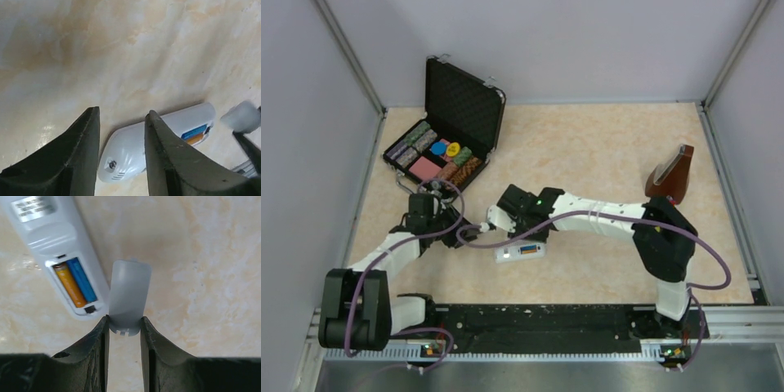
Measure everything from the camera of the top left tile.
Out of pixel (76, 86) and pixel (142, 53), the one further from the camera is pixel (142, 53).
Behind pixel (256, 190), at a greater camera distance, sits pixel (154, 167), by 7.3 centimeters.
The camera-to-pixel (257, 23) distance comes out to 30.2 centimeters.
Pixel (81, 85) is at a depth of 16.4 centimeters.
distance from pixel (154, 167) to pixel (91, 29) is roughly 7.5 centimeters
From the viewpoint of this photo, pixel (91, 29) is 14.7 centimeters away.
